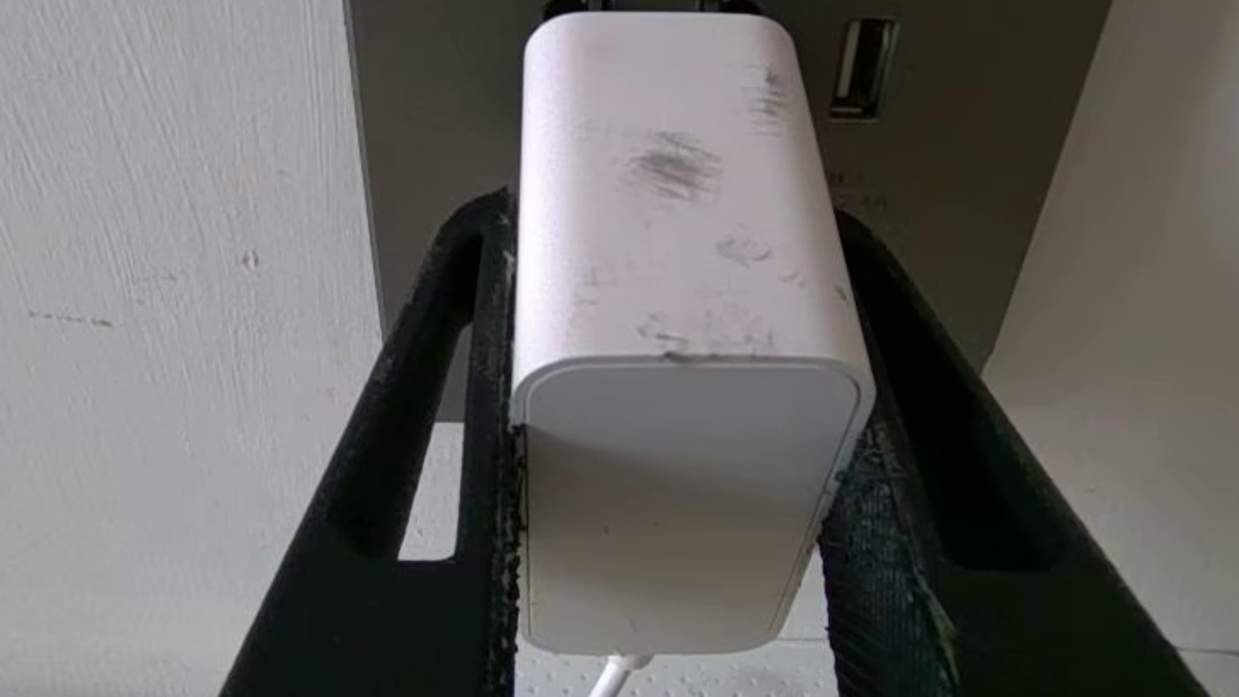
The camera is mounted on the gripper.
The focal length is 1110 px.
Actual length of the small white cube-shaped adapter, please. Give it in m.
0.071 meters
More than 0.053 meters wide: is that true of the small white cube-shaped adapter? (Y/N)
N
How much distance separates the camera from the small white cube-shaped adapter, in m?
0.093 meters
